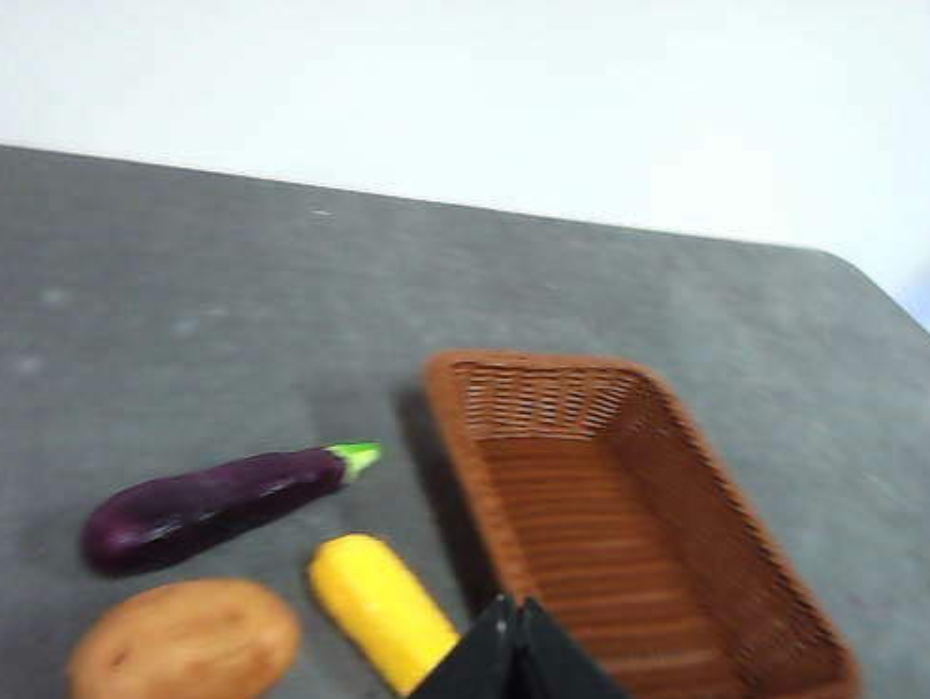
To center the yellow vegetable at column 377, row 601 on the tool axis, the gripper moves 7 centimeters to the left and 15 centimeters down.
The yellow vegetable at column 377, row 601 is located 31 centimeters from the end effector's fingertips.
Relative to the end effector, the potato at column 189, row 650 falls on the left.
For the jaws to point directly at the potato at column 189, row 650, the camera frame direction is down.
